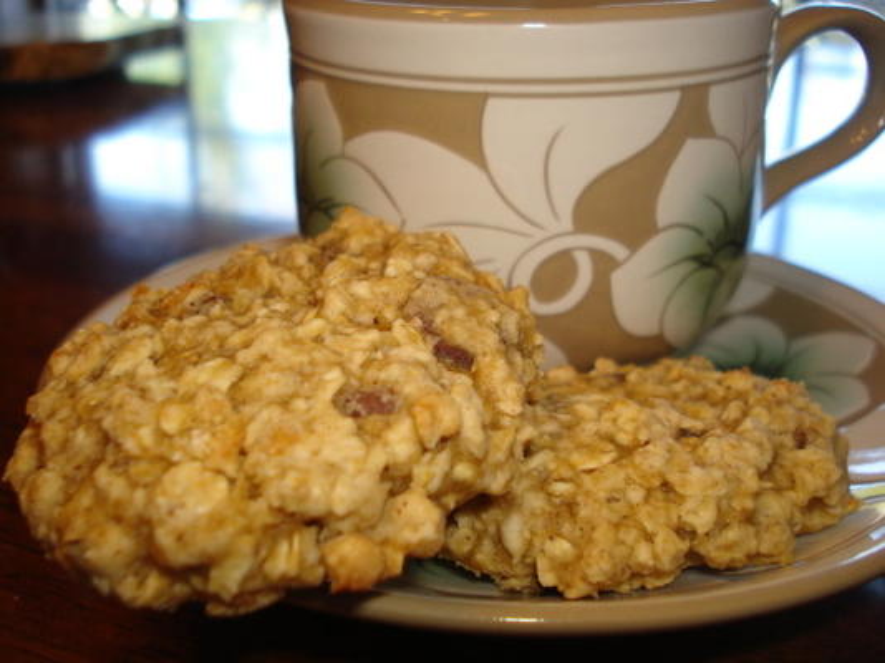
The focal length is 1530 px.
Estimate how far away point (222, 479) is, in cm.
19.9
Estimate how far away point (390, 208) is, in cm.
28.6
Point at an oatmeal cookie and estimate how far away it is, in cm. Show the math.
Position in the image: (279, 420)
Edge pixels: (25, 514), (532, 325)
Apparent size = √((532 - 25)² + (514 - 325)²) = 541 px
Actual size ≈ 7.4 cm
Distance from the camera = focal length · actual size / apparent size = 1530 · 7.4 / 541 = 20.9 cm
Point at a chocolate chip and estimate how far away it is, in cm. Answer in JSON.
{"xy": [365, 401], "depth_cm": 20.8}
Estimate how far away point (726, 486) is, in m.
0.229
